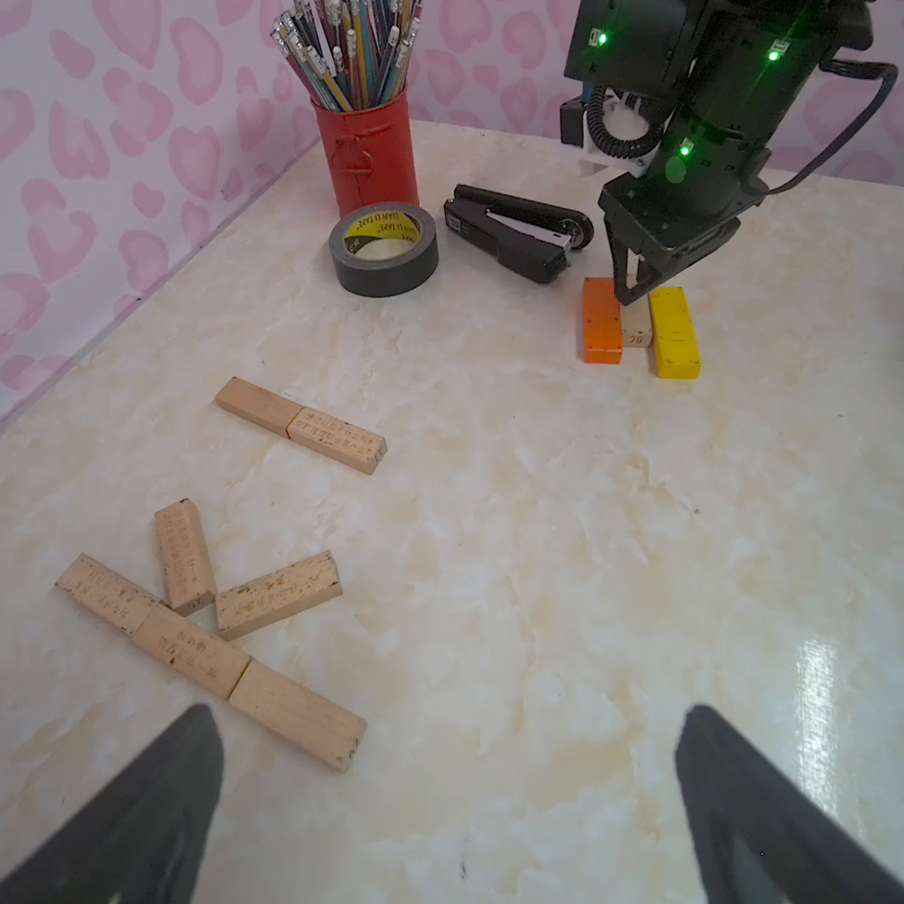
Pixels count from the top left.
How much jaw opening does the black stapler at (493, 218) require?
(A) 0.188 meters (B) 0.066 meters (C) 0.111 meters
(B)
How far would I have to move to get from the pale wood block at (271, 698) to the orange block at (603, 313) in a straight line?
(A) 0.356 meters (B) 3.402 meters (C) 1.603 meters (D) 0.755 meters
(A)
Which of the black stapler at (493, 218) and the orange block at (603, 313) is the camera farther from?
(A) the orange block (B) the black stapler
(B)
